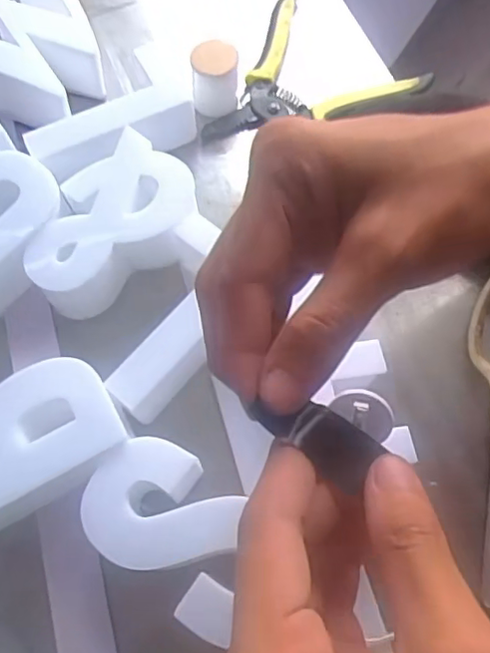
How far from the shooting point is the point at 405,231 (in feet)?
0.538

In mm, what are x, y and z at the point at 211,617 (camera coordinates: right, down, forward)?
(-15, 131, 268)

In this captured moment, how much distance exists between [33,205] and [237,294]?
0.221 meters

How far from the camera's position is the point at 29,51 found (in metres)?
0.384

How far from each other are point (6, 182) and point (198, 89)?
144 millimetres

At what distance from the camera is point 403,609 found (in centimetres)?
13.6

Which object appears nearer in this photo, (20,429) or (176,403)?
(20,429)

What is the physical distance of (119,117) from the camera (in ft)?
1.230

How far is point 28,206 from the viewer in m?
0.347

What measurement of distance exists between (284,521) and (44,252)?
0.242m

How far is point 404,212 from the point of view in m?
0.165

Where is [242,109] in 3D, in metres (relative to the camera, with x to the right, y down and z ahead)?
(-0.002, -0.159, 0.425)

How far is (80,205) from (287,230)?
0.215 meters

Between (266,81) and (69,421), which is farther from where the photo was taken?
(266,81)

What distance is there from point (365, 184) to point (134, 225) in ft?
0.662

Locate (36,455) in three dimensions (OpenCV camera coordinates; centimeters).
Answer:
(-10.3, 6.3, 29.3)

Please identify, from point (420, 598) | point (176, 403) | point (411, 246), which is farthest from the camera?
point (176, 403)

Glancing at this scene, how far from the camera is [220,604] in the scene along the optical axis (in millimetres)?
271

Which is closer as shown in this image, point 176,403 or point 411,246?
point 411,246

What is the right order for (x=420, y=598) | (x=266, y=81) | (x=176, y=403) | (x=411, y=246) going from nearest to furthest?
(x=420, y=598) < (x=411, y=246) < (x=176, y=403) < (x=266, y=81)

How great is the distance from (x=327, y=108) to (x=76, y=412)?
272 millimetres

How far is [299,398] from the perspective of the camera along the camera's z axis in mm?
166

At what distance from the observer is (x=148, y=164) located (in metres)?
0.358
